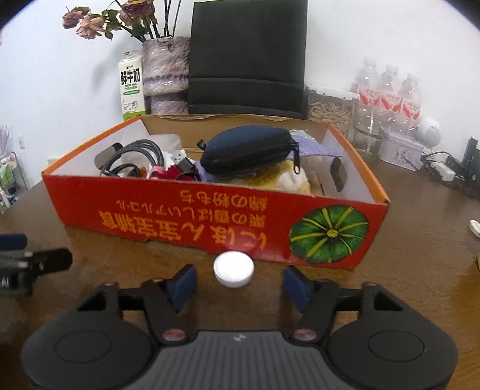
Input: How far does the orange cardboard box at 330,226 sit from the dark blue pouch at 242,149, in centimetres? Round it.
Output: 8 cm.
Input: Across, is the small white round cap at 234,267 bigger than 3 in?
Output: No.
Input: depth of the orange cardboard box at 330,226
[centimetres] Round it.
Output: 15 cm.
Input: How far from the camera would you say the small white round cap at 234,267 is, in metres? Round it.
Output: 0.17 m.
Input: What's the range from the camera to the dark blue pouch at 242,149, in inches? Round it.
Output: 6 in.
